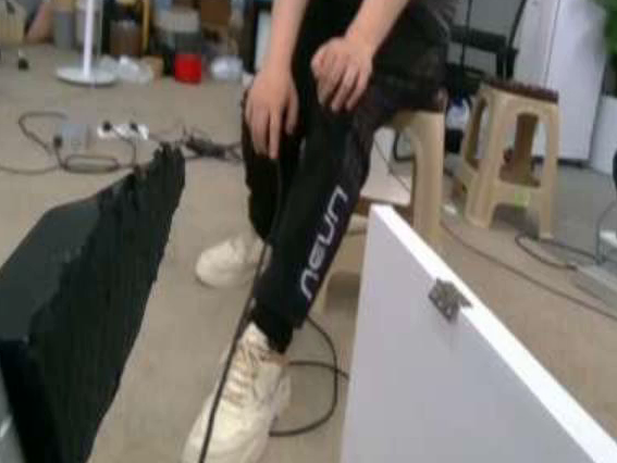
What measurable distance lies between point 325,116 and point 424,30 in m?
0.357

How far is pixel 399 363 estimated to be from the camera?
0.583 metres

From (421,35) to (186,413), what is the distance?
769 mm

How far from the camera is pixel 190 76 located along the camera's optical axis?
3713mm

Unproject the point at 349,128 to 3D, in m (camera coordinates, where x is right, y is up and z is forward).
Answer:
(0.077, 0.143, 0.963)

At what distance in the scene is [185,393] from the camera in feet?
3.520

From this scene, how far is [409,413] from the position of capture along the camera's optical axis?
1.844 ft

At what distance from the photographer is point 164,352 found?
3.845 feet

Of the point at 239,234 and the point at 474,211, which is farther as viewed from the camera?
the point at 474,211

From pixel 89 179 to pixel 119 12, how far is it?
7.467 feet

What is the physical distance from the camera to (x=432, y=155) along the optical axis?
1266mm

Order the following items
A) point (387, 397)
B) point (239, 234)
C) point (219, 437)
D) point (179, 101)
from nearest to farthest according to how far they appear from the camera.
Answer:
point (387, 397) → point (219, 437) → point (239, 234) → point (179, 101)

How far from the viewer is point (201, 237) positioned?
166.1 cm

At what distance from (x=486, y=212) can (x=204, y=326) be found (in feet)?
4.226

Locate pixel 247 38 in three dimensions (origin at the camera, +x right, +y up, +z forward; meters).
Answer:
(-0.475, 1.150, 4.156)

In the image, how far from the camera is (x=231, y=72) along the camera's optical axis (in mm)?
3951

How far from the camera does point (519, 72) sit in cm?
332.7

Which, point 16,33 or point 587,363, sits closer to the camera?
point 587,363

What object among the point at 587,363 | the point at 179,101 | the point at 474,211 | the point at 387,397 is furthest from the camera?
the point at 179,101

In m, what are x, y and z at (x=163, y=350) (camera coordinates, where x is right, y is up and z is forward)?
(-0.303, -0.186, 1.179)

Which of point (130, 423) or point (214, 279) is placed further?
point (214, 279)

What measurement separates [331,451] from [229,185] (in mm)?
1227

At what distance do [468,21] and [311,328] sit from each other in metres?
2.107
